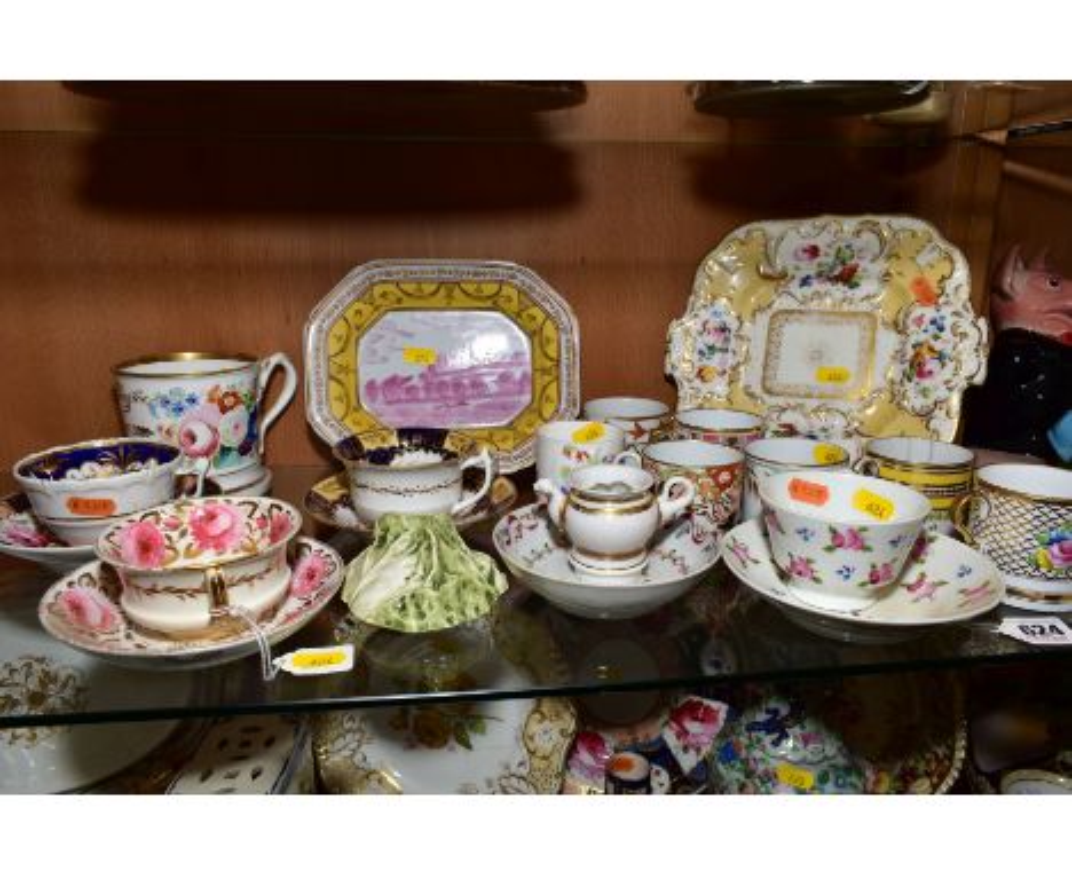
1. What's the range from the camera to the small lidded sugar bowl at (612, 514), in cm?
About 61.4 centimetres
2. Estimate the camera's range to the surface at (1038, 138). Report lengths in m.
About 0.757 metres
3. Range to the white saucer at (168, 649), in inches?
About 22.1 inches
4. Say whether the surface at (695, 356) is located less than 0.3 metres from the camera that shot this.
No
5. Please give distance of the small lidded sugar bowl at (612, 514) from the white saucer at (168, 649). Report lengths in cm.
About 22.9 centimetres
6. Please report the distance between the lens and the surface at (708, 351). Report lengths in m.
About 0.802 metres
